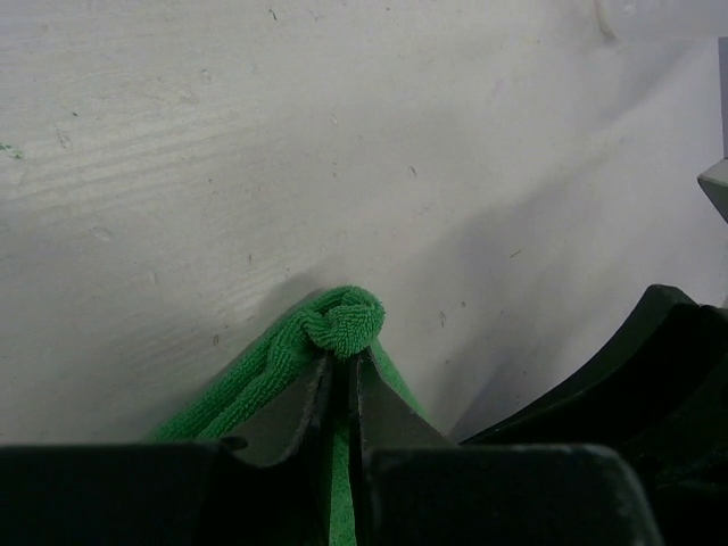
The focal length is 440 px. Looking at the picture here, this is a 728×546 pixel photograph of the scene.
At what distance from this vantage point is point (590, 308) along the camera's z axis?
0.288 m

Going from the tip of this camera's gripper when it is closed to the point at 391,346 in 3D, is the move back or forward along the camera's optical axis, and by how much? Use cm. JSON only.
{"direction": "forward", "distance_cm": 3.1}

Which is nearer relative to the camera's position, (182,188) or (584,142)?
(182,188)

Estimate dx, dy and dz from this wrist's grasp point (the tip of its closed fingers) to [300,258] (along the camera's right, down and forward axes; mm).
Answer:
(-16, -30, 2)

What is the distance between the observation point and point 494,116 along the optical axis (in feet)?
0.703

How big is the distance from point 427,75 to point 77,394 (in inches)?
6.56

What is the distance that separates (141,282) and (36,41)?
6.1 centimetres

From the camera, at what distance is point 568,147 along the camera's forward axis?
0.259 m

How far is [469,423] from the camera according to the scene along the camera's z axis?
0.213 meters

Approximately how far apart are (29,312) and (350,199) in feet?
0.331

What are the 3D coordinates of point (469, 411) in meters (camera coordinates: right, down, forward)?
(0.047, 0.065, 0.213)

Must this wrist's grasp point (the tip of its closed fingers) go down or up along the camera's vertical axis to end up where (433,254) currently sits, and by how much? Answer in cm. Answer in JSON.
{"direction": "up", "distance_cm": 3.4}

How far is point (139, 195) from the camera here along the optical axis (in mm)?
118

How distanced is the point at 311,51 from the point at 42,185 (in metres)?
0.091

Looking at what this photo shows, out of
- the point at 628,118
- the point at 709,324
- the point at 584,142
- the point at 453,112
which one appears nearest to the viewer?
the point at 709,324

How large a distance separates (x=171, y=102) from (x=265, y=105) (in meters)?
0.029

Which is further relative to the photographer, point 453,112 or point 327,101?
point 453,112

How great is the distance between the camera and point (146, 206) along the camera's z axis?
0.119 meters

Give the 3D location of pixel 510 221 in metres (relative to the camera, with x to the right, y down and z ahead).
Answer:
(0.071, -0.028, 0.226)

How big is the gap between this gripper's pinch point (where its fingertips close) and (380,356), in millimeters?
20

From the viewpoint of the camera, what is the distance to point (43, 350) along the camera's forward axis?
107mm

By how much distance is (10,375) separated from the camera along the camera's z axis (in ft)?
0.338

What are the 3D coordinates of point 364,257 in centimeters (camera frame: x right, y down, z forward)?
(-0.3, -0.7, 16.8)

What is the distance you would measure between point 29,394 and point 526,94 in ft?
0.786

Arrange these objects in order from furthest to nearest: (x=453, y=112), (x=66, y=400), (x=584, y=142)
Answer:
(x=584, y=142) > (x=453, y=112) > (x=66, y=400)

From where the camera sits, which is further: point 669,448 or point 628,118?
point 628,118

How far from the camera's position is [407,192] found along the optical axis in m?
0.180
